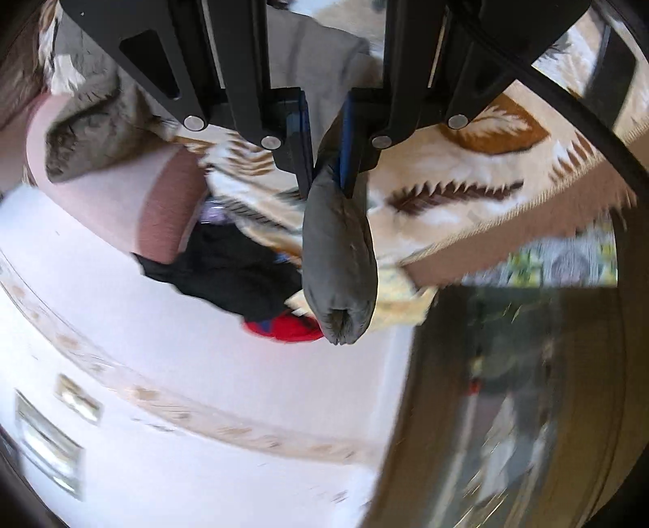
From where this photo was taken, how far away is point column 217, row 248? 54.4 cm
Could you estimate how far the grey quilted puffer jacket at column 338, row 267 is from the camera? 9.7 cm
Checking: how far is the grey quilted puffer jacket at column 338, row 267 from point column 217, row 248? 51.6 cm
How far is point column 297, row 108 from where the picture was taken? 6.4 cm
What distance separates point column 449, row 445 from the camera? 53.5 cm
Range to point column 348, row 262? 9.8 cm
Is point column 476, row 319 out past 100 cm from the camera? No
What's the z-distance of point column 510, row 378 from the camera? 51.2 cm
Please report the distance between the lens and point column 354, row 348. 85.9 cm
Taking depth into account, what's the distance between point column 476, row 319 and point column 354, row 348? 44.9 cm
